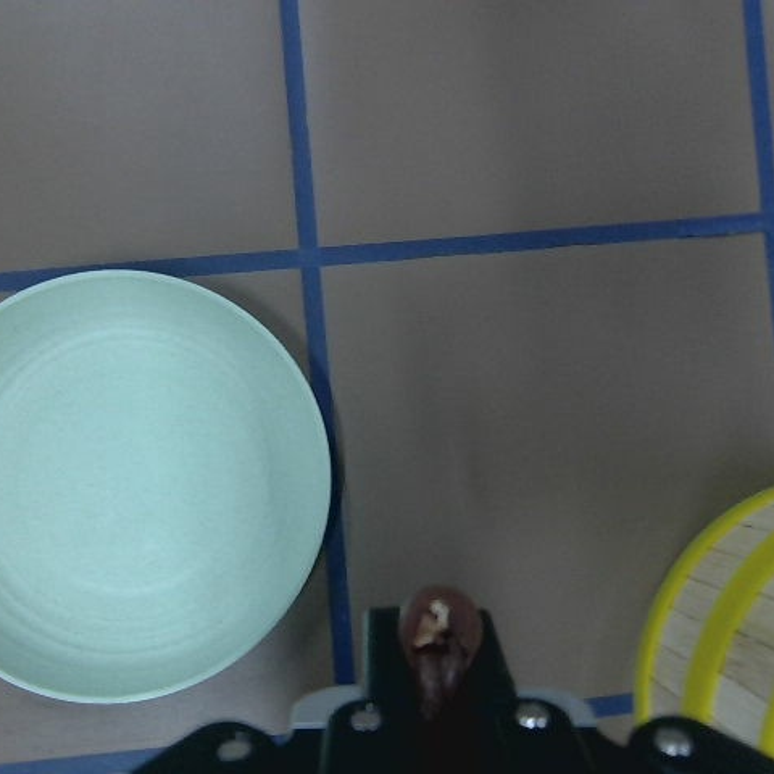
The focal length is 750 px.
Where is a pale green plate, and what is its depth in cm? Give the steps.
Pixel: (112, 484)
Endpoints: (112, 271), (112, 702)
Apparent size = 702 - 271 = 431 px
Real size ≈ 20.0 cm
Distance from the camera = focal length × real size / apparent size = 750 × 20.0 / 431 = 34.8 cm
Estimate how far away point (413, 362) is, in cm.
38.2
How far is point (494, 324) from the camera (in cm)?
38.5
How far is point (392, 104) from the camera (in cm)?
39.0
